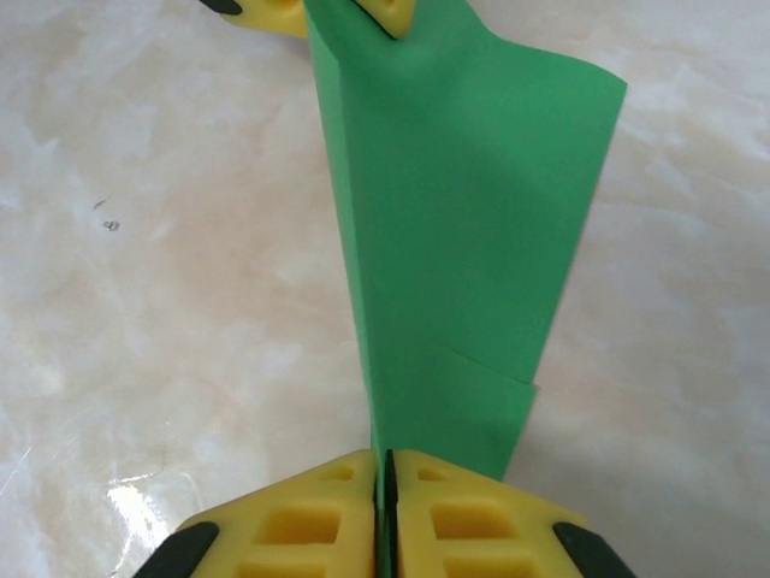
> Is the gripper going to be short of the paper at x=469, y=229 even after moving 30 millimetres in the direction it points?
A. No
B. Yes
B
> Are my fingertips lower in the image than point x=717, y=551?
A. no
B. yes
A
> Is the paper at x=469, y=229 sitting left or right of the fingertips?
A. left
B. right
B
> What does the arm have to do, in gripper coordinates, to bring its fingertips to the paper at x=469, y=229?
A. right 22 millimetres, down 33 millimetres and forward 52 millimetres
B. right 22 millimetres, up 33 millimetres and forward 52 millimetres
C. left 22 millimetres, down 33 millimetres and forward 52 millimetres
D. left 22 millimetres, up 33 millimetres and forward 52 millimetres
B
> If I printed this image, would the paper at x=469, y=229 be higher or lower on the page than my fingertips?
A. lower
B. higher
B
